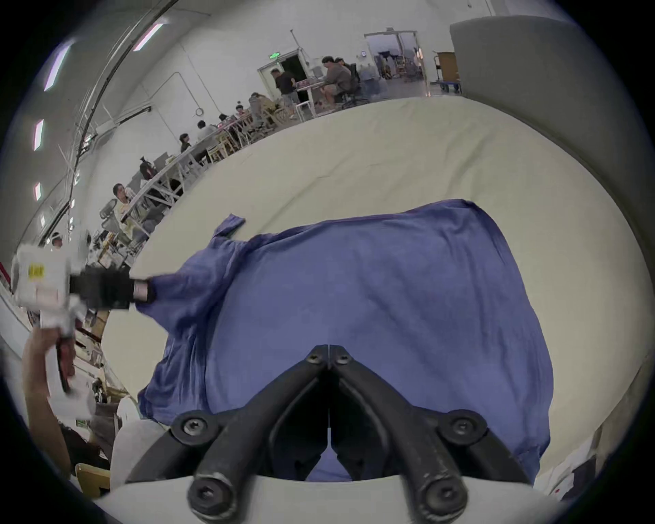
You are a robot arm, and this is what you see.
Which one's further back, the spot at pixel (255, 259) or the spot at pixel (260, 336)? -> The spot at pixel (255, 259)
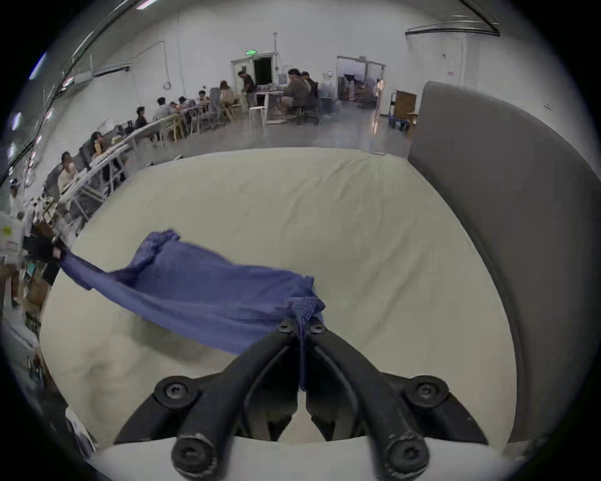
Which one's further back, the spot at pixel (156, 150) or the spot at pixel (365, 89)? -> The spot at pixel (365, 89)
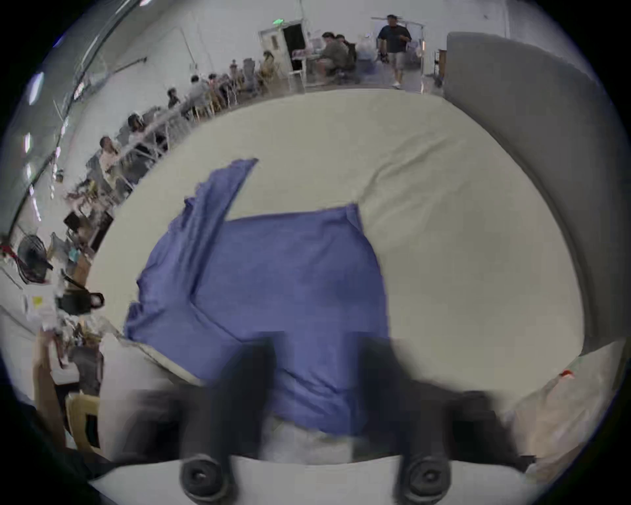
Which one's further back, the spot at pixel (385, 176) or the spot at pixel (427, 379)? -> The spot at pixel (385, 176)
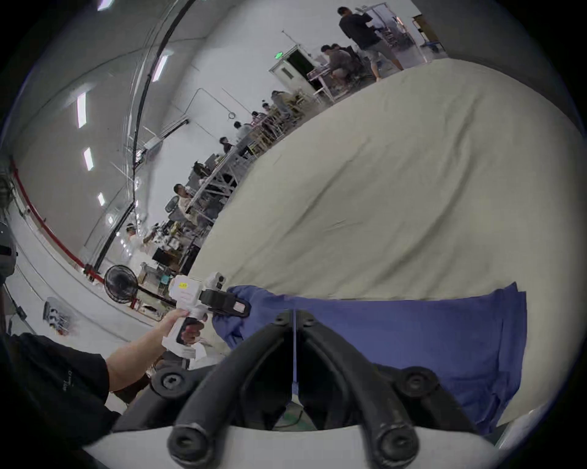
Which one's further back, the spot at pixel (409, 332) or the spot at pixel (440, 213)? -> The spot at pixel (440, 213)
